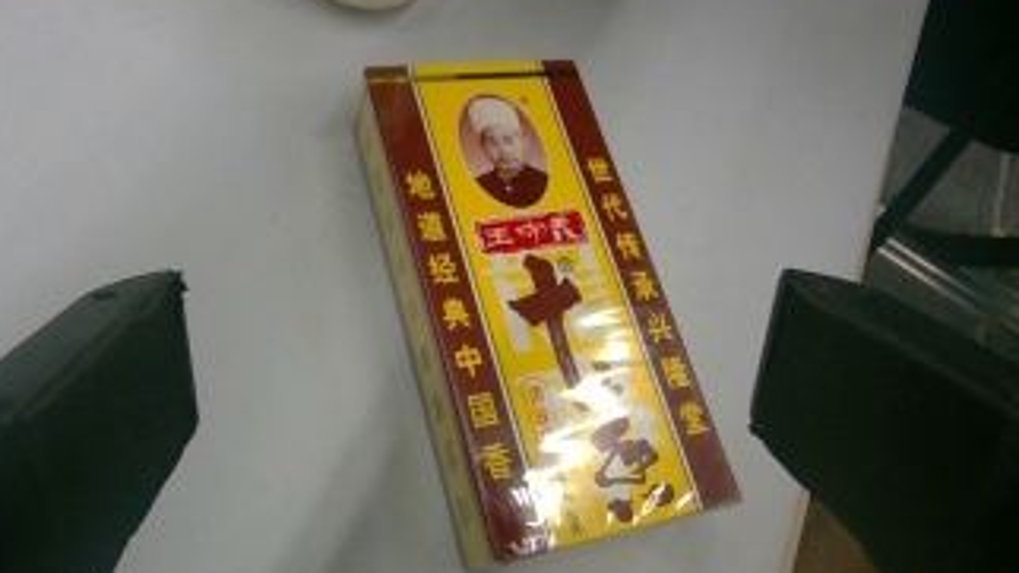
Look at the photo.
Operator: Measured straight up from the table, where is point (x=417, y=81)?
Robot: It's 24 millimeters up.
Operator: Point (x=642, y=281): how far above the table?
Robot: Its height is 24 millimeters.
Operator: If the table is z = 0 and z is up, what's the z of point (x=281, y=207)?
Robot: Its height is 0 millimeters.
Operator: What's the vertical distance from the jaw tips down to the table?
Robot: I'd estimate 59 millimeters.
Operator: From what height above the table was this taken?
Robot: It's 153 millimeters up.
